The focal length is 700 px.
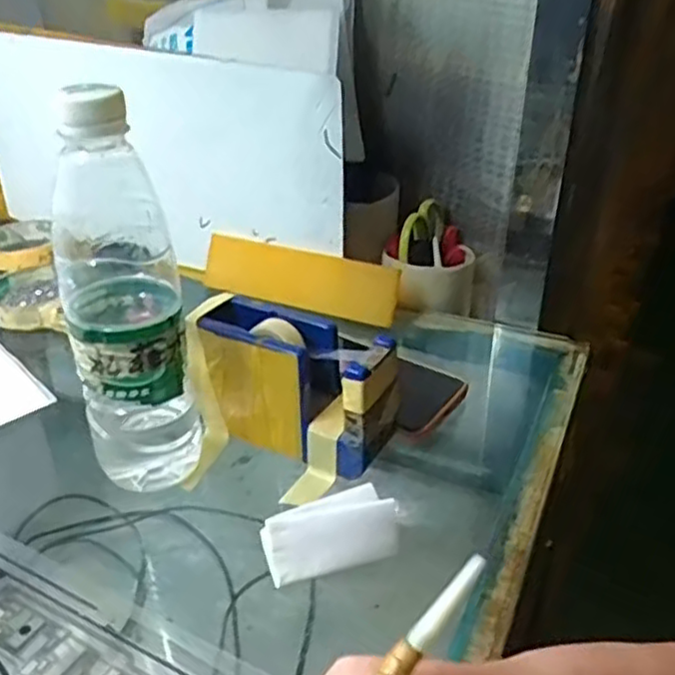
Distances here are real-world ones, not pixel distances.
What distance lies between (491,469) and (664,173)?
409mm

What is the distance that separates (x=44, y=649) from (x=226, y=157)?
429 millimetres

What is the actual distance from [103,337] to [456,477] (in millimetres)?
415

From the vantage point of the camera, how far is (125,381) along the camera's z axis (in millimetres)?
372

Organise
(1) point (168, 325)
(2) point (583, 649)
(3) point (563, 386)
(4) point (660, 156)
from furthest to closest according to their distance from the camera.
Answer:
1. (4) point (660, 156)
2. (3) point (563, 386)
3. (1) point (168, 325)
4. (2) point (583, 649)

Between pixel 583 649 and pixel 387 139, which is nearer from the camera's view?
pixel 583 649

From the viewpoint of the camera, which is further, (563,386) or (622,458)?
(622,458)

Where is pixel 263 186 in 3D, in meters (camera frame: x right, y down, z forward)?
(-0.066, -0.134, 0.620)

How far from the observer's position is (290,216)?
61.5 cm

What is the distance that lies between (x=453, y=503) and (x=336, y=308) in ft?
0.700

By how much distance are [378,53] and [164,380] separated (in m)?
0.394

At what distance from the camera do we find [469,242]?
679 mm

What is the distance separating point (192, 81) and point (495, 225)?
0.980 ft

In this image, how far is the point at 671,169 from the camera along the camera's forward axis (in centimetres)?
77.8

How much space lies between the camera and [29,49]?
64.5cm

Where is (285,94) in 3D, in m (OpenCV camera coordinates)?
(-0.042, -0.194, 0.559)

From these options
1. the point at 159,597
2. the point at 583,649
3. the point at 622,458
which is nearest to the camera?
the point at 583,649

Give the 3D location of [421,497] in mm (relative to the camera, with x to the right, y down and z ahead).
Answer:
(78, 149, 648)

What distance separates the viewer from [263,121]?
58.4 centimetres

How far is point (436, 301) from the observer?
618mm

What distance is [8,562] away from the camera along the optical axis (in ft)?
1.226

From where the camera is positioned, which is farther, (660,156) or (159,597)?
(660,156)

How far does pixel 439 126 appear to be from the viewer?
24.59 inches
